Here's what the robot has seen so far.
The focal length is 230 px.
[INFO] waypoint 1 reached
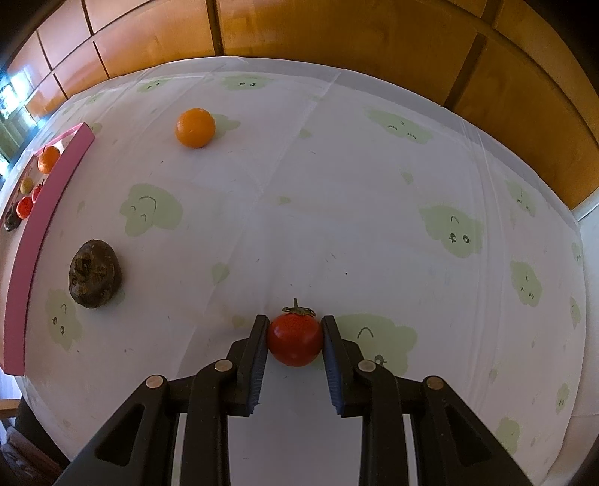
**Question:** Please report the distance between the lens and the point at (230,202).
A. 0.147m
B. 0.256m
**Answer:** A. 0.147m

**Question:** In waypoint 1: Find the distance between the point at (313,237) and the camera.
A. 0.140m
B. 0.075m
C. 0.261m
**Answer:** A. 0.140m

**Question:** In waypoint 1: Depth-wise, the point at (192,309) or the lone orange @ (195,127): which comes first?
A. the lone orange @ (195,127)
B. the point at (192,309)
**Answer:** B. the point at (192,309)

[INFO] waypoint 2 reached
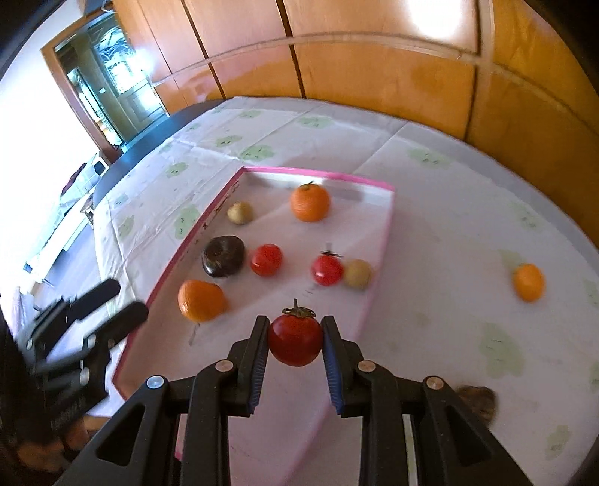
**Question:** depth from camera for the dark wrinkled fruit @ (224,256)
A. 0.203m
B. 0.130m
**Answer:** A. 0.203m

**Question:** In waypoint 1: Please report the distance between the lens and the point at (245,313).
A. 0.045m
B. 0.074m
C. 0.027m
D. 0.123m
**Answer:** D. 0.123m

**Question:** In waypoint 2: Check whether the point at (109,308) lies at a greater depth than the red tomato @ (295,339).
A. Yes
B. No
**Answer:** A. Yes

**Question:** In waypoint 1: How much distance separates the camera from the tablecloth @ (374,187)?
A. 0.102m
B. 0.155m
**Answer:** B. 0.155m

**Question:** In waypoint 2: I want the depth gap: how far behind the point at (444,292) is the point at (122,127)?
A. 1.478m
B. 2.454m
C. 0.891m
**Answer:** B. 2.454m

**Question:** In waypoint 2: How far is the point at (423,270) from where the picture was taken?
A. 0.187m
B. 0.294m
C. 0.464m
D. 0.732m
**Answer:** A. 0.187m

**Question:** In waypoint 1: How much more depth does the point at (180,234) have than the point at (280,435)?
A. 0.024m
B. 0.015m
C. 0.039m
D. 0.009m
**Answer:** C. 0.039m

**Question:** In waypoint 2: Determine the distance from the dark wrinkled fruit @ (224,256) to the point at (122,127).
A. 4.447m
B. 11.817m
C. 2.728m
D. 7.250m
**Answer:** A. 4.447m

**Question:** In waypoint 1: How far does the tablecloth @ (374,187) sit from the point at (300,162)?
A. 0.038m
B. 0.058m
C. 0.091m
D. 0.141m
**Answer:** B. 0.058m

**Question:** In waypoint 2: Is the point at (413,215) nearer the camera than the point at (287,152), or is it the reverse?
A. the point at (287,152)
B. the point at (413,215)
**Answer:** B. the point at (413,215)

